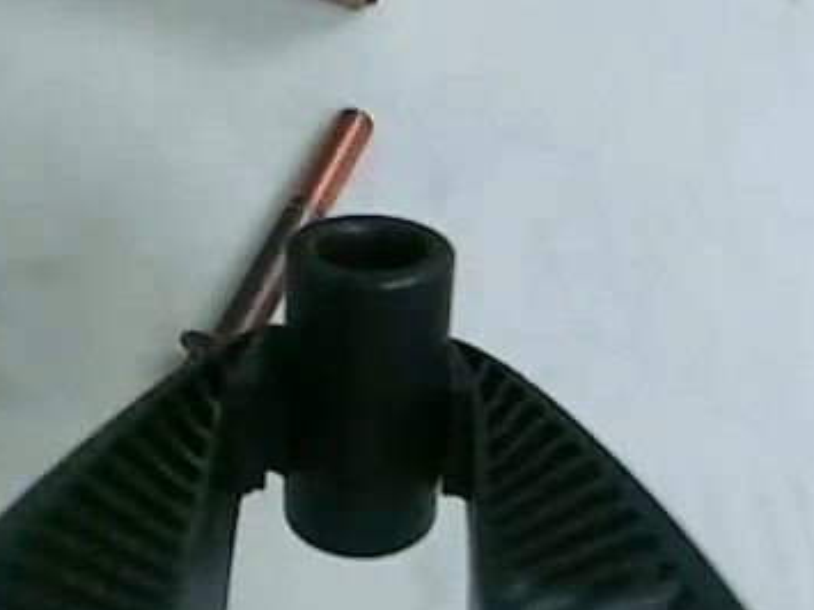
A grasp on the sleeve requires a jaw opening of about 2.0 cm.
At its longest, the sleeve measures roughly 4.3 cm.
